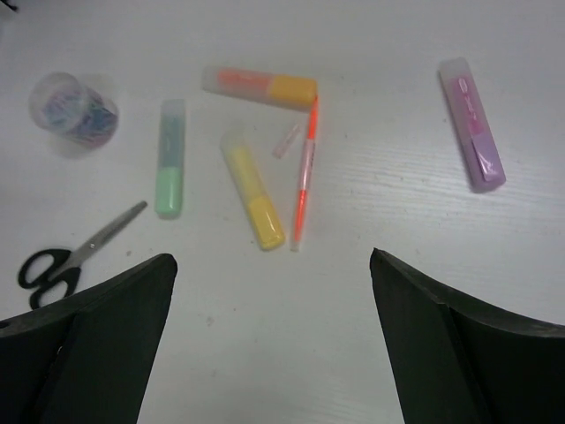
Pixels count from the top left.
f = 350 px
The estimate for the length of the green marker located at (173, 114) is 12.0 cm.
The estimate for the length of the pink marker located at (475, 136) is 12.0 cm.
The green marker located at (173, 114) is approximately 2.5 cm in width.
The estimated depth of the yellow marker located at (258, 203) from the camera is 31.3 cm.
